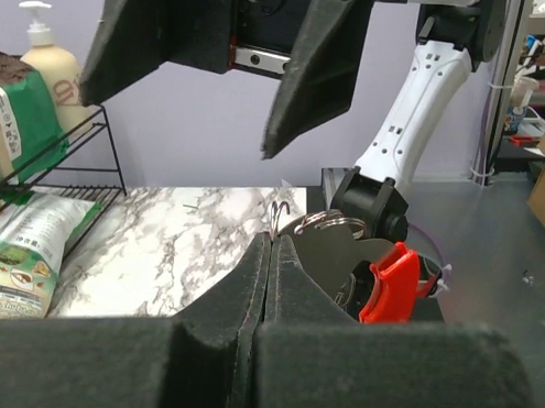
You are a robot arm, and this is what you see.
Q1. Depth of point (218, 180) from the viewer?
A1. Close to 85.9 centimetres.

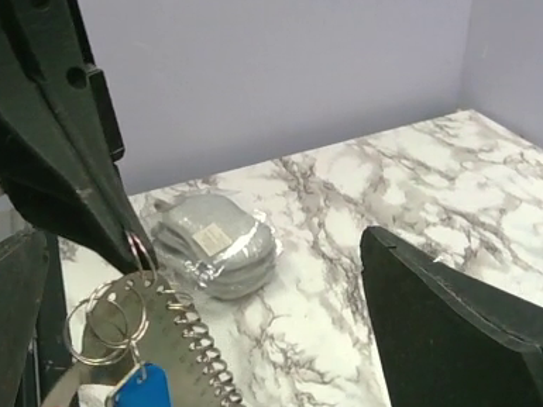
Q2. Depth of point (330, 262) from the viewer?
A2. Close to 66.9 centimetres.

